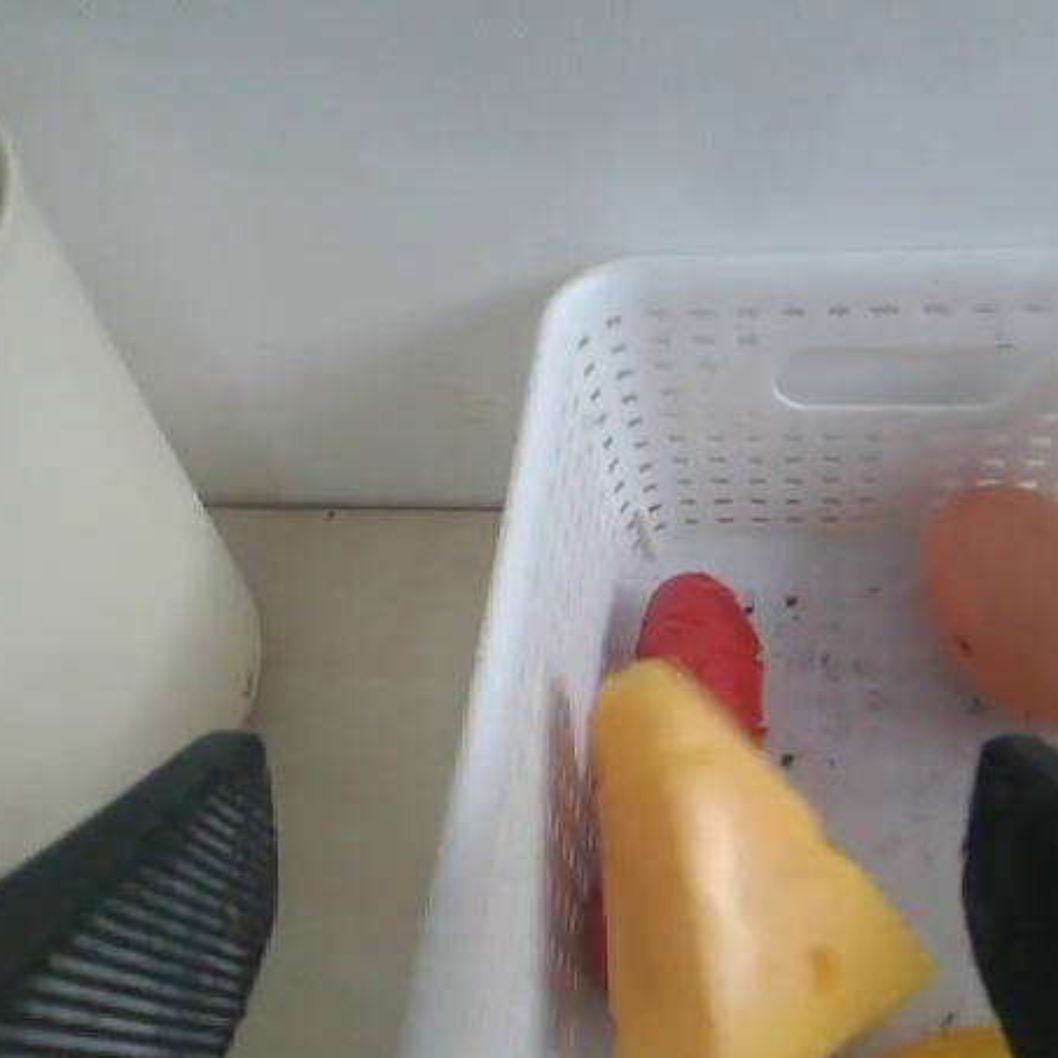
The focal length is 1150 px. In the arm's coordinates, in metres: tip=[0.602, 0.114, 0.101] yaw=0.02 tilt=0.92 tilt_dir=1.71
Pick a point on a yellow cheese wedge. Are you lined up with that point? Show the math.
Yellow cheese wedge: pixel (739, 893)
Going straight down, the gripper lands at: (684, 949)
Gap right in the image ≈ 0.008 m
Gap up in the image ≈ 0.009 m
Image right, in the arm's axes = (cos(yaw), sin(yaw)) = (cos(0.02), sin(0.02)) = (1.000, 0.020)
Image up, in the arm's axes = (-sin(yaw), cos(yaw)) = (-0.020, 1.000)
Move = gap right * image right + gap up * image up = 0.008 * (1.000, 0.020) + 0.009 * (-0.020, 1.000) = (0.008, 0.009) m
New position = tip + move = (0.602, 0.114) + (0.008, 0.009) = (0.610, 0.123) m
Length of the move = sqrt(0.008^2 + 0.009^2) = 0.012 m
Lined up (within 0.02 m)? 0.012 < 0.02, so yes
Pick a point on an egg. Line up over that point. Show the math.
Egg: pixel (1033, 606)
Going straight down, the gripper lands at: (684, 949)
Gap right in the image ≈ 0.070 m
Gap up in the image ≈ 0.073 m
Image right, in the arm's axes = (cos(yaw), sin(yaw)) = (cos(0.02), sin(0.02)) = (1.000, 0.020)
Image up, in the arm's axes = (-sin(yaw), cos(yaw)) = (-0.020, 1.000)
Move = gap right * image right + gap up * image up = 0.070 * (1.000, 0.020) + 0.073 * (-0.020, 1.000) = (0.069, 0.074) m
New position = tip + move = (0.602, 0.114) + (0.069, 0.074) = (0.671, 0.188) m
Length of the move = sqrt(0.069^2 + 0.074^2) = 0.101 m
Lined up to begin with (within 0.02 m)? 0.101 >= 0.02, so no
